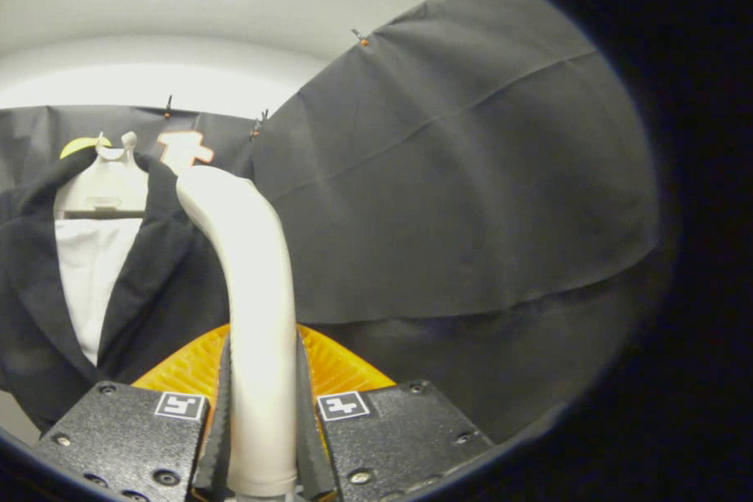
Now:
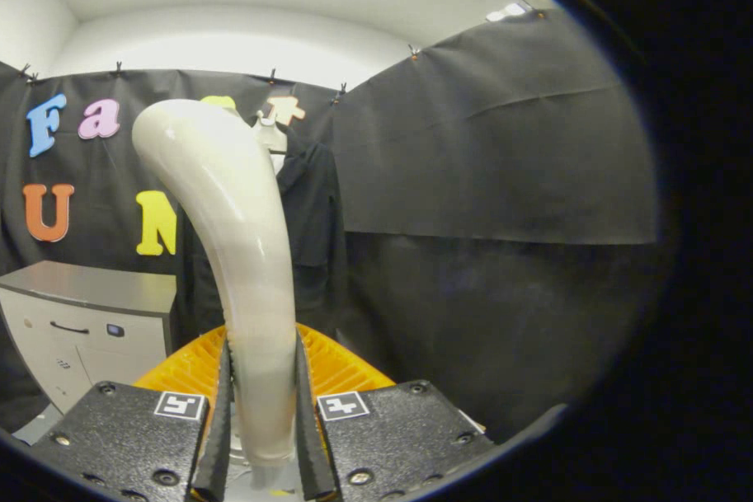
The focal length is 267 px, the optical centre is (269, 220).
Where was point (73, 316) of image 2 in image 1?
out of view
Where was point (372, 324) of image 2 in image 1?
hidden
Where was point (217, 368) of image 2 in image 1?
on the gripper
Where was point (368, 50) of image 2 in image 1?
[285, 75]
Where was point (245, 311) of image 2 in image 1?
moved
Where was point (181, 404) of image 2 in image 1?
on the gripper
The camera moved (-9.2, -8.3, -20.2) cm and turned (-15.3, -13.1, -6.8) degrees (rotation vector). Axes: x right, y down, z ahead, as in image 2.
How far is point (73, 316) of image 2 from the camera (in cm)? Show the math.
Match in image 1: out of view, so can't triangulate
Depth ≈ 44.3 cm
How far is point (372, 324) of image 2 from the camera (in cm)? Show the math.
Match in image 1: hidden, so can't triangulate
Depth ≈ 79.2 cm
